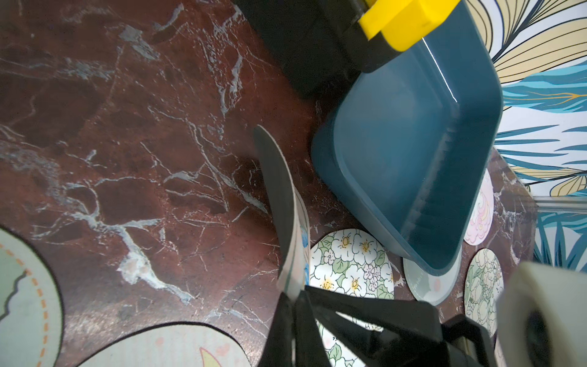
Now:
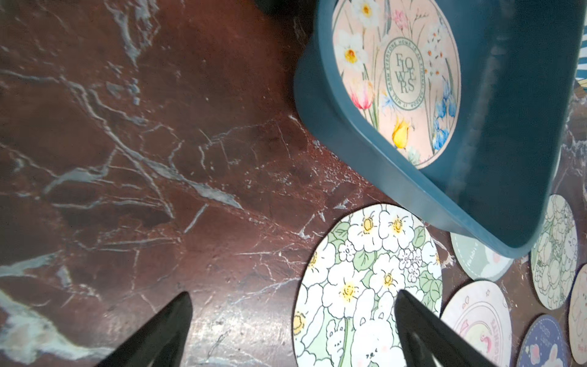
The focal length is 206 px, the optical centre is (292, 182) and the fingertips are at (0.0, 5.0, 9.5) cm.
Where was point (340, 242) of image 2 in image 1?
[325, 249]
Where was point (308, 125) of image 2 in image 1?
[316, 168]
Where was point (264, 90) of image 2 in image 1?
[292, 141]
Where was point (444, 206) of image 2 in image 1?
[395, 237]
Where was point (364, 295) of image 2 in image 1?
[337, 291]
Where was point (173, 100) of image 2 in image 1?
[240, 140]
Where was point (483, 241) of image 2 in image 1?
[421, 266]
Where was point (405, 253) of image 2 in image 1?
[368, 268]
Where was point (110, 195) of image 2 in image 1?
[196, 190]
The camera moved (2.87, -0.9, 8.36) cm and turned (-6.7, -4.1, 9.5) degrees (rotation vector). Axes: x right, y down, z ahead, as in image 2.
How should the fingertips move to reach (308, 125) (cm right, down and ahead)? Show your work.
Same point in image 1: (316, 168)
Lens distortion: small
Corrected for the turn = (316, 168) rotated by (6.7, 4.1, -9.5) degrees = (327, 138)
Shift in x = 327 - 308 = 19 px
Pixels from centre = 327 - 292 = 35 px
Depth = (focal length * move right - pixels from centre * move ahead) / shift = (206 * 2.87 - 35 * 8.36) / 19 = (591.22 - 292.6) / 19 = 298.62 / 19 = 15.7 cm
Right of the camera: about 1.2 cm
Down from the camera: about -4.1 cm
Offset = (right, down, depth) - fingertips = (1.2, -4.1, 15.7) - (0.0, 5.0, 9.5) = (1.2, -9.1, 6.2) cm
Would closing now pinch that exact spot? no
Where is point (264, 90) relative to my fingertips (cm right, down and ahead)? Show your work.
Same point in image 1: (292, 141)
Lens distortion: small
Corrected for the turn = (292, 141) rotated by (6.7, 4.1, -9.5) degrees = (298, 115)
Shift in x = 298 - 264 = 34 px
Pixels from centre = 298 - 292 = 6 px
Depth = (focal length * move right - pixels from centre * move ahead) / shift = (206 * 2.87 - 6 * 8.36) / 34 = (591.22 - 50.16) / 34 = 541.06 / 34 = 15.9 cm
Right of the camera: about -2.2 cm
Down from the camera: about -6.7 cm
Offset = (right, down, depth) - fingertips = (-2.2, -6.7, 15.9) - (0.0, 5.0, 9.5) = (-2.2, -11.7, 6.4) cm
Would closing now pinch that exact spot? no
